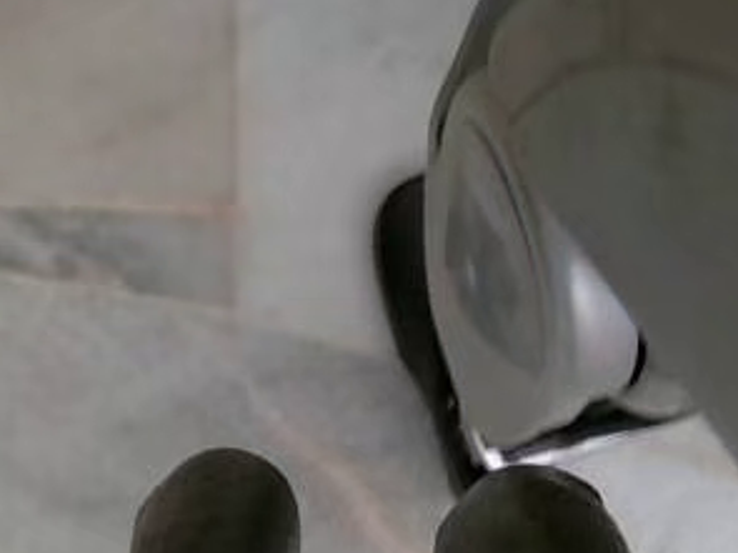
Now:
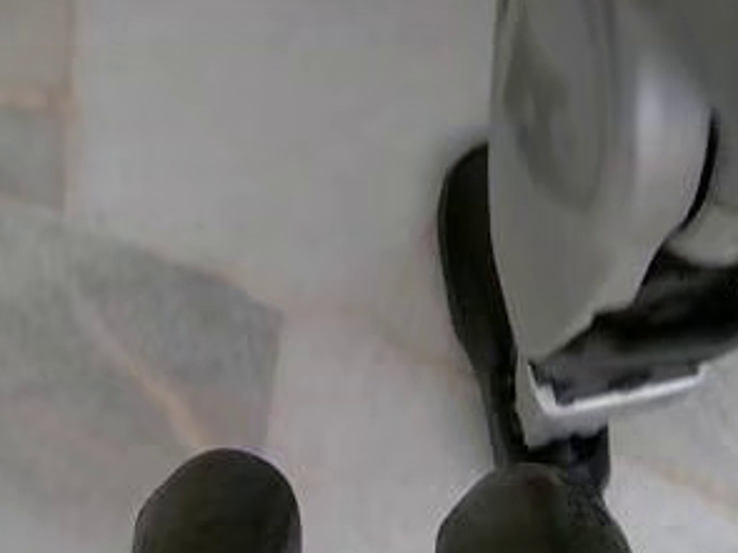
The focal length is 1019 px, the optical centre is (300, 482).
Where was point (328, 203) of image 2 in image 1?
hidden
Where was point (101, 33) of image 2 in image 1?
[264, 143]
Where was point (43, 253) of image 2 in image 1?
[217, 350]
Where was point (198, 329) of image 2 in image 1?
[370, 410]
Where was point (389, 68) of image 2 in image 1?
hidden
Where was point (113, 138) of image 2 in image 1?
[280, 239]
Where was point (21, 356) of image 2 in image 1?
[199, 447]
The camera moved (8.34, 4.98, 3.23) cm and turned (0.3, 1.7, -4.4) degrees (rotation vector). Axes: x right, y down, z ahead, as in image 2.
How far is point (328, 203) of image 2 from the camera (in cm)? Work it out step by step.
In image 1: hidden, so can't triangulate
Estimated depth ≈ 54.8 cm
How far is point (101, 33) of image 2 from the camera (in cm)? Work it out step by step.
In image 1: (264, 143)
Lens distortion: small
With the camera's turn undone = (264, 143) rotated by (-0.3, -1.7, 4.4) degrees = (260, 146)
Disparity in x = 260 - 101 = 159 px
Pixels from centre = 260 - 300 = -40 px
Depth = (focal length * move right - pixels from centre * move ahead) / disparity = (1019 * 8.34 - (-40) * 3.23) / 159 = (8498.46 - (-129.2)) / 159 = 8627.66 / 159 = 54.3 cm
